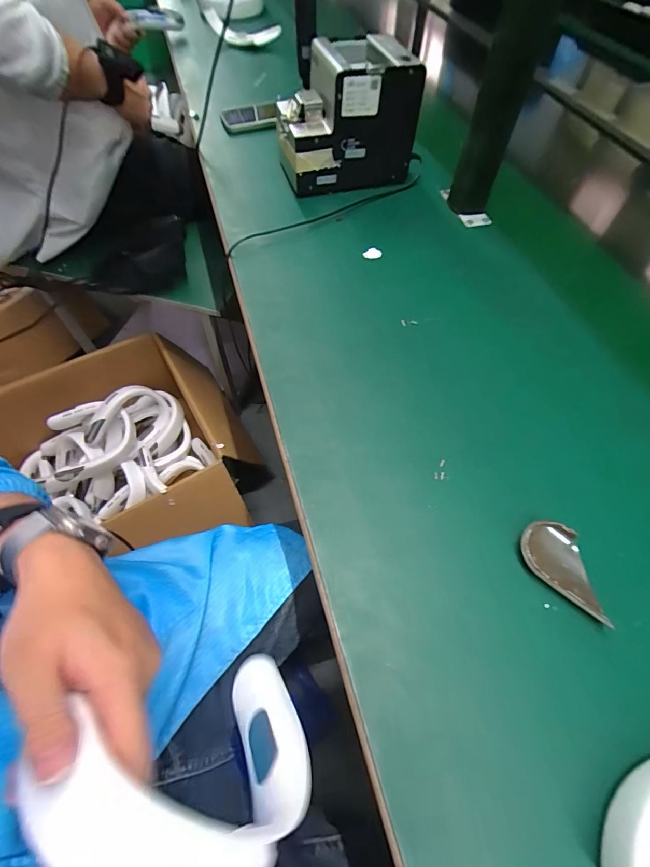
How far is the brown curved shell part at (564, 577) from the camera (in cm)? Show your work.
Opposite edges: (526, 526), (613, 628)
True size ~ 11.0 cm
Apparent size = sqrt((613 - 526)**2 + (628 - 526)**2) = 134 px
Focal length ~ 380 px
Depth = focal length * true size / apparent size = 380 * 11.0 / 134 = 31.2 cm
